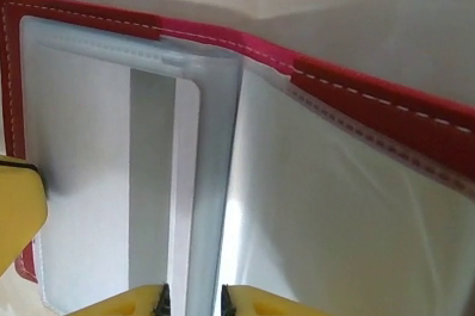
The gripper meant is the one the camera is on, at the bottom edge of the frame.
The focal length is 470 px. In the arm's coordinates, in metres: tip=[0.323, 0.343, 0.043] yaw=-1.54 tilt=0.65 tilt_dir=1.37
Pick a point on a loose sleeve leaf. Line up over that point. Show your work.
Loose sleeve leaf: at (214, 231)
Going straight down, the gripper lands at: (261, 248)
Gap right in the picture ≈ -0.011 m
Gap up in the picture ≈ 0.003 m
Picture right, in the arm's axes = (cos(yaw), sin(yaw)) = (cos(-1.54), sin(-1.54)) = (0.031, -1.000)
Picture up, in the arm's axes = (-sin(yaw), cos(yaw)) = (1.000, 0.031)
Move = gap right × picture right + gap up × picture up = -0.011 × (0.031, -1.000) + 0.003 × (1.000, 0.031) = (0.003, 0.011) m
New position = tip + move = (0.323, 0.343) + (0.003, 0.011) = (0.326, 0.354) m
Distance to move = √(0.003² + 0.011²) = 0.011 m
Lined up to begin with (within 0.02 m)? 0.011 < 0.02, so yes
